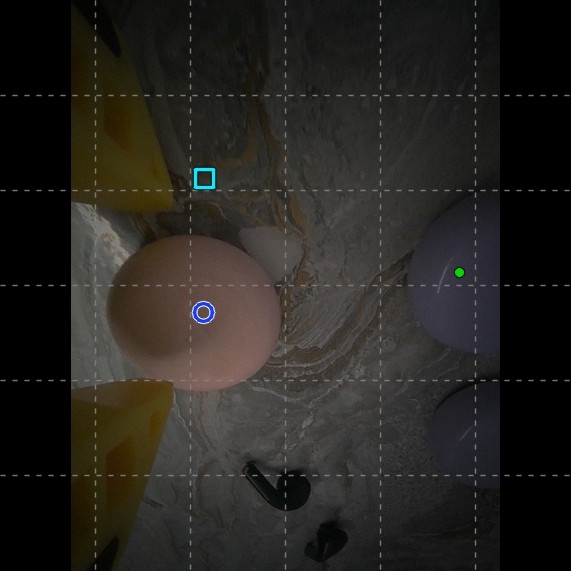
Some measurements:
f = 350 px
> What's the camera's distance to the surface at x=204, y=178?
Around 3.7 in.
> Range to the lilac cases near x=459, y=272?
Around 3.6 in.
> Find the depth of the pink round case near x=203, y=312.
Around 3.5 in.
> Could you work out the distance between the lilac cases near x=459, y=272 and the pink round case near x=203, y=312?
Around 2.7 in.
